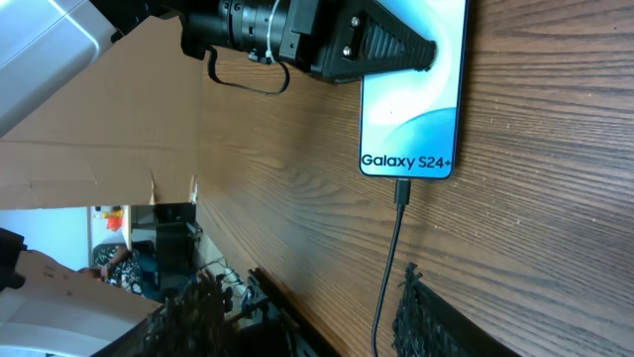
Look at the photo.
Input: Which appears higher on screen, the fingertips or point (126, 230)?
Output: Point (126, 230).
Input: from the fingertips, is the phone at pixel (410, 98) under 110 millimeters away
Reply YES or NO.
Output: NO.
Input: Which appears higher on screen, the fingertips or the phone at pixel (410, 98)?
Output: The phone at pixel (410, 98).
